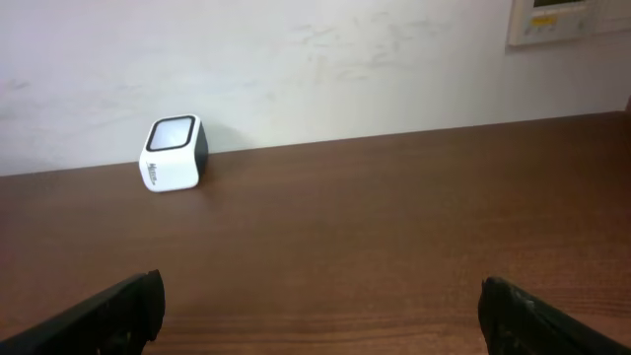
### From the camera, how far is the spot at (196, 87)?
(A) 17.7 cm
(B) 58.2 cm
(C) 32.1 cm
(B) 58.2 cm

### Which is at a greater distance from the camera, the spot at (147, 234) or the spot at (397, 14)?
(A) the spot at (397, 14)
(B) the spot at (147, 234)
(A) the spot at (397, 14)

### What is the depth value of the spot at (84, 76)?
(A) 91.0 cm
(B) 229.7 cm
(C) 144.6 cm
(D) 57.2 cm
(D) 57.2 cm

